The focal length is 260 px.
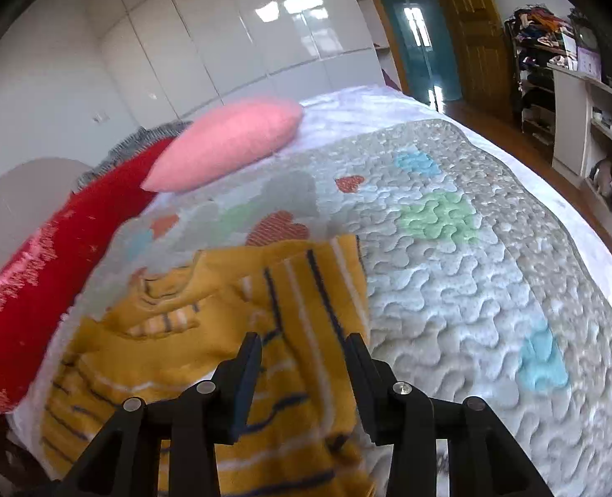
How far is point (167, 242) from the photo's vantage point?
0.427m

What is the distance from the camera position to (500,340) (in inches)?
5.02

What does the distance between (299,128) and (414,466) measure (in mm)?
753

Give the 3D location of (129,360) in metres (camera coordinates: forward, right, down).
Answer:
(0.200, -0.186, 0.112)

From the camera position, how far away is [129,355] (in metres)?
0.205

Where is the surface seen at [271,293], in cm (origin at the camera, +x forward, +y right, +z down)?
(20.2, -2.8, 3.6)

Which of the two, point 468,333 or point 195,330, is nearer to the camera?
point 468,333

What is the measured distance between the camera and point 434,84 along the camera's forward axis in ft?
7.276

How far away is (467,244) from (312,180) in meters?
0.251

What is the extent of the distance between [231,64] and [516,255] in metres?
2.146

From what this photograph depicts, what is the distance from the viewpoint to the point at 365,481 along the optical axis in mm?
91

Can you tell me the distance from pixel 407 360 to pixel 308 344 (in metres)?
0.068

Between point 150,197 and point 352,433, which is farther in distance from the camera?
point 150,197

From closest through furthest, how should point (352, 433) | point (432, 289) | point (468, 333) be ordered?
point (352, 433) < point (468, 333) < point (432, 289)

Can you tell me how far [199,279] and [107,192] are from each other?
2.013ft

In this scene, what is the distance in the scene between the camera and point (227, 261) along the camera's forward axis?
10.70 inches

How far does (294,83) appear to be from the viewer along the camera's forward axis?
1.695 metres

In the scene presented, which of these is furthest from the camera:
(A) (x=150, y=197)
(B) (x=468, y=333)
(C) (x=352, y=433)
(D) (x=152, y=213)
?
(A) (x=150, y=197)

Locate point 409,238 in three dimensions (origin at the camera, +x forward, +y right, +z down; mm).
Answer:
(229, 99, -11)

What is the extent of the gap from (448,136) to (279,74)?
1.789 meters

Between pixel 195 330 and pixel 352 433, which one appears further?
pixel 195 330

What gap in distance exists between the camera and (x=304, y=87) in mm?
1715

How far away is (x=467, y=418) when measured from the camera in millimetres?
54
